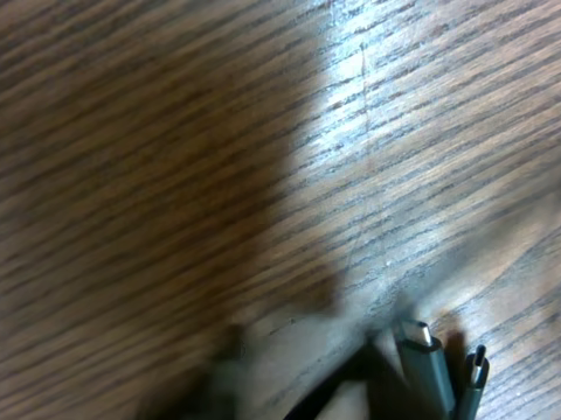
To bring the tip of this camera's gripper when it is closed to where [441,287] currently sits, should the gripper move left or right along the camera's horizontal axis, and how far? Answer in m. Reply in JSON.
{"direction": "right", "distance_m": 0.039}

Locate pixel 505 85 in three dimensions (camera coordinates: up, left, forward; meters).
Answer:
(0.029, -0.053, 0.085)

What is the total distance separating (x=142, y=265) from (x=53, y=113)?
0.128 feet

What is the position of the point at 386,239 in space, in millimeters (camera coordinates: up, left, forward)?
(-8, -28, 98)

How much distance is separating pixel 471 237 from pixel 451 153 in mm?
25

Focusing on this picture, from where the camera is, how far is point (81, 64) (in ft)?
0.26

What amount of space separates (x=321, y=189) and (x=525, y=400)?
0.347 ft

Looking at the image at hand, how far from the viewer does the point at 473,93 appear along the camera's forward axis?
86mm

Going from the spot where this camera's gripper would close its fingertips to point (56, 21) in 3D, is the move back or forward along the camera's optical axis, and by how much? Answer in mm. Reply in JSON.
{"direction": "back", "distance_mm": 18}

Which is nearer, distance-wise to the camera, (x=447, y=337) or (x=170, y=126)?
(x=170, y=126)

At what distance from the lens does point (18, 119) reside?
0.08 m

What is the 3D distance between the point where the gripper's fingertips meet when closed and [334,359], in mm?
21

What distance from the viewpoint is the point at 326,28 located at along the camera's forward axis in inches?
3.13

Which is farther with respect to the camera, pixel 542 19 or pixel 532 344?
pixel 532 344

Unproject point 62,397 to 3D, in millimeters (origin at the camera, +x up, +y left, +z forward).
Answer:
(-52, 61, 110)

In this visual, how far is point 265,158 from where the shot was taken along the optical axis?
0.09 metres

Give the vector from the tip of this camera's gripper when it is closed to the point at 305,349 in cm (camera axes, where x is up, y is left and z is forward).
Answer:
(-0.6, -0.1, 1.4)

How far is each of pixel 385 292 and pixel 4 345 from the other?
0.10 metres

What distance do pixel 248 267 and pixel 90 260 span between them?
38 millimetres

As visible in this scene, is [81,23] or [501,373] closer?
[81,23]

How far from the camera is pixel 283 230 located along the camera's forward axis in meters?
0.10

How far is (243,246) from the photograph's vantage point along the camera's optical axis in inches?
3.79

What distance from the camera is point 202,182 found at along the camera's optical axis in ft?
0.29

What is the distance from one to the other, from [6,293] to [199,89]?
0.228ft

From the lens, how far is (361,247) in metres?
0.10
